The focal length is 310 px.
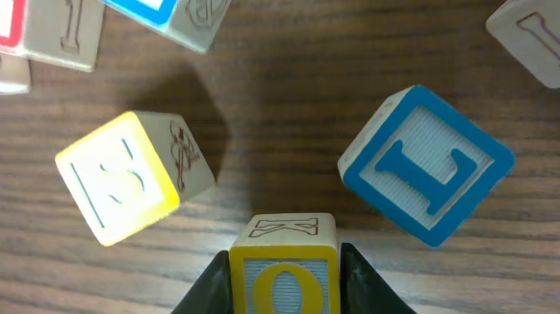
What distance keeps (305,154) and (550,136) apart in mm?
78

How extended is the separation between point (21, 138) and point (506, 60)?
0.181 m

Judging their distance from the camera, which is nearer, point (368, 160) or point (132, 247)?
point (368, 160)

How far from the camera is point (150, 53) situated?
115 mm

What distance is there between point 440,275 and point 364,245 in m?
0.028

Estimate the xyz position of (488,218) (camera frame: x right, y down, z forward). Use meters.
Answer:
(0.070, 0.021, 0.104)

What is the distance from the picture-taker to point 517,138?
100mm

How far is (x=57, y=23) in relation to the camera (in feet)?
0.320

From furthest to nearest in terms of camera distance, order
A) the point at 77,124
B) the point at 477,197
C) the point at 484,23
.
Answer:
the point at 77,124 → the point at 484,23 → the point at 477,197

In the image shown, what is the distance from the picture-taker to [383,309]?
0.196 ft

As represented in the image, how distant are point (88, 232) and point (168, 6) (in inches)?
3.80

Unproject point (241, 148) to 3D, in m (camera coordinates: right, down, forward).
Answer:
(-0.014, -0.003, 0.113)

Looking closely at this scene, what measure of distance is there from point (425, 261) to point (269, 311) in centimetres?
6.0

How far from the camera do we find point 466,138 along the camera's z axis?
74mm

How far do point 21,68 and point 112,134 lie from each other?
0.213ft

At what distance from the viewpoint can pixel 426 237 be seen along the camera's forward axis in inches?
3.02

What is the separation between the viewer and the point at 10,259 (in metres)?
0.132

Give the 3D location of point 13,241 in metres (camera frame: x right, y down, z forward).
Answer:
(-0.114, 0.036, 0.131)

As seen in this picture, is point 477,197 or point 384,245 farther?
point 384,245

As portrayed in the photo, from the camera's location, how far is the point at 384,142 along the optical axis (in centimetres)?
7.7

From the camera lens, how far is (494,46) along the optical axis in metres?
0.099

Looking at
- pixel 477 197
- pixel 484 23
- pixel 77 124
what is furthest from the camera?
pixel 77 124

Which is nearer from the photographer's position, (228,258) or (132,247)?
(228,258)
